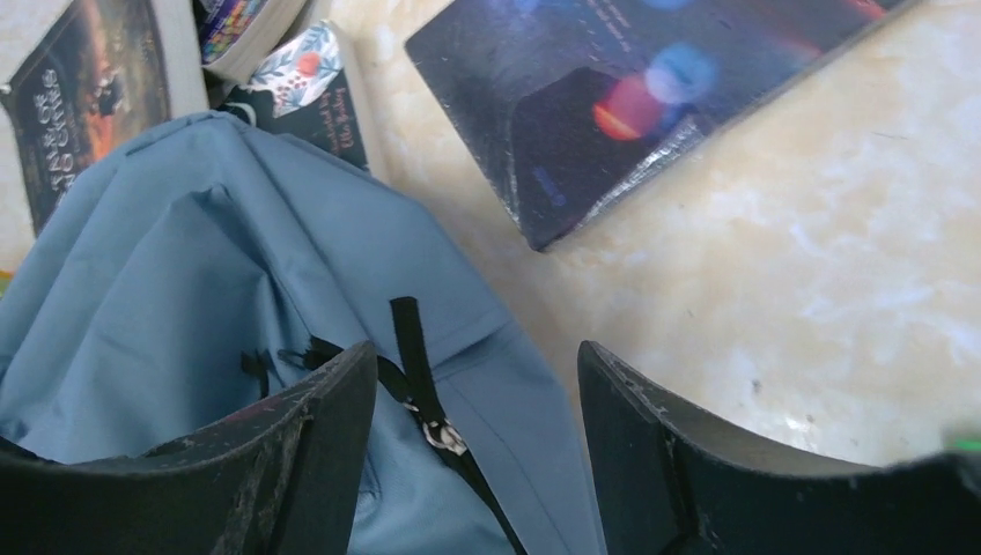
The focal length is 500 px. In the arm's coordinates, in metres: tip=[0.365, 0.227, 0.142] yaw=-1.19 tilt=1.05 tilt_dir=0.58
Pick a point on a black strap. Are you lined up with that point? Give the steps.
Black strap: at (410, 386)
Going straight down, the gripper lands at: (534, 351)
Gap right in the picture ~ -0.037 m
Gap up in the picture ~ -0.013 m
Picture right, in the arm's axes = (cos(yaw), sin(yaw)) = (cos(-1.19), sin(-1.19)) = (0.372, -0.928)
Picture up, in the arm's axes = (-sin(yaw), cos(yaw)) = (0.928, 0.372)
Move = gap right * picture right + gap up * picture up = -0.037 * (0.372, -0.928) + (-0.013) * (0.928, 0.372) = (-0.026, 0.029) m
Goal = tip + move = (0.365, 0.227) + (-0.026, 0.029) = (0.339, 0.256) m
Distance to move = sqrt((-0.026)**2 + 0.029**2) = 0.039 m
Lined up (within 0.02 m)? 0.039 >= 0.02, so no
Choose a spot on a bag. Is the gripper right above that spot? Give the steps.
Bag: at (226, 248)
Going straight down, the gripper lands at: (534, 351)
Gap right in the picture ~ -0.140 m
Gap up in the picture ~ 0.049 m
Picture right, in the arm's axes = (cos(yaw), sin(yaw)) = (cos(-1.19), sin(-1.19)) = (0.372, -0.928)
Picture up, in the arm's axes = (-sin(yaw), cos(yaw)) = (0.928, 0.372)
Move = gap right * picture right + gap up * picture up = -0.140 * (0.372, -0.928) + 0.049 * (0.928, 0.372) = (-0.007, 0.148) m
Goal = tip + move = (0.365, 0.227) + (-0.007, 0.148) = (0.358, 0.375) m
Distance to move = sqrt((-0.007)**2 + 0.148**2) = 0.148 m
Lined up (within 0.02 m)? 0.148 >= 0.02, so no
